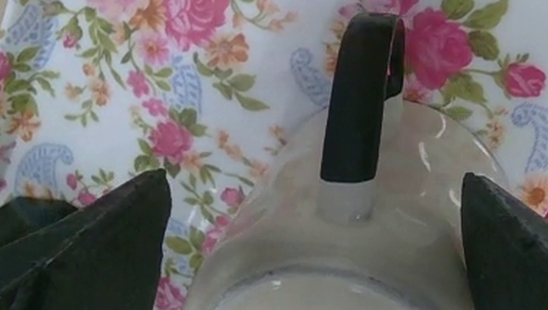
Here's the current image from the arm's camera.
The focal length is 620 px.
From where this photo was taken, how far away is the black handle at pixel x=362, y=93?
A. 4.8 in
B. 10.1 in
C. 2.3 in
A

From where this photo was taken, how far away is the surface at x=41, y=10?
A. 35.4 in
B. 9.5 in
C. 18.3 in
B

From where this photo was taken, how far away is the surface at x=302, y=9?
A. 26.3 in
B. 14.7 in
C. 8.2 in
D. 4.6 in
C

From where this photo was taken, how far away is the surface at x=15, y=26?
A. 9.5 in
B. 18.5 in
A

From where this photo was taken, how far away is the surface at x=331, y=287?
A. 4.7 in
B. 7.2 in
A

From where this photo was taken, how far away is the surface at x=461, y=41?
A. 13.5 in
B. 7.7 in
B

